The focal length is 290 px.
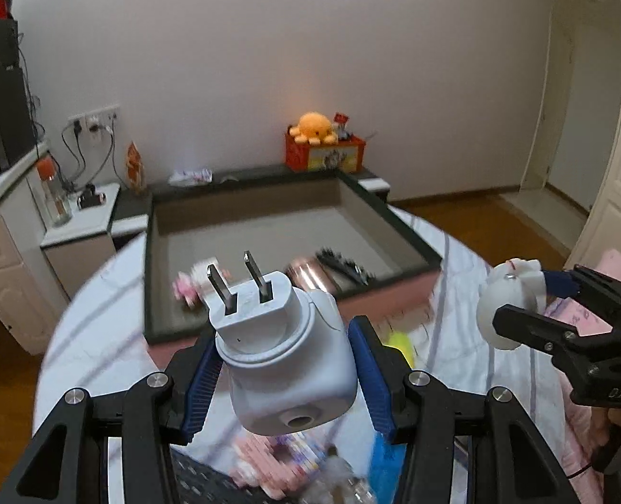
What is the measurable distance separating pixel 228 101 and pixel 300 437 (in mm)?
1270

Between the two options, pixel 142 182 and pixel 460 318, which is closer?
pixel 460 318

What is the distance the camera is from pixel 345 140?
1.307 metres

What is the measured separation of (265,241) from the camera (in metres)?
0.370

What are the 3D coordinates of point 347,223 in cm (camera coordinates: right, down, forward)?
(5.4, -4.1, 41.8)

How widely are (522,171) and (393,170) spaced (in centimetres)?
199.9

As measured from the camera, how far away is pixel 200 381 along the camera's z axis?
8.1cm

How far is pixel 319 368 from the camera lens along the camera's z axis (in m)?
0.093

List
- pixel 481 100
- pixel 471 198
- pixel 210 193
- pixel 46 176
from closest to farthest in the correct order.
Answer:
pixel 210 193 < pixel 46 176 < pixel 481 100 < pixel 471 198

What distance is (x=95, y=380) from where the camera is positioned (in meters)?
0.190

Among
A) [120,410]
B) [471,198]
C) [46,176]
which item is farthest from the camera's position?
[471,198]

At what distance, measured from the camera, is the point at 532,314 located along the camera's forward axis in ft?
0.412

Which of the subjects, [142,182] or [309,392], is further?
[142,182]

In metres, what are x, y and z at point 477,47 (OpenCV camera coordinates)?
(1.190, -1.375, 1.407)

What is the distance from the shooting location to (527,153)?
7.809 feet

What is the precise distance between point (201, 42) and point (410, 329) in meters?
1.237

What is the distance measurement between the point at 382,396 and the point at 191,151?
4.335 feet

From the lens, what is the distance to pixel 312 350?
0.309 feet

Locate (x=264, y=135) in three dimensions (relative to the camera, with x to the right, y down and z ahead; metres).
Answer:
(-0.208, -0.544, 1.285)

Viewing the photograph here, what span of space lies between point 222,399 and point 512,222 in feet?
8.478

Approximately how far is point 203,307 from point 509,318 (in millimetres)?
260

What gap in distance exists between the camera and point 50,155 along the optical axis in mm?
839
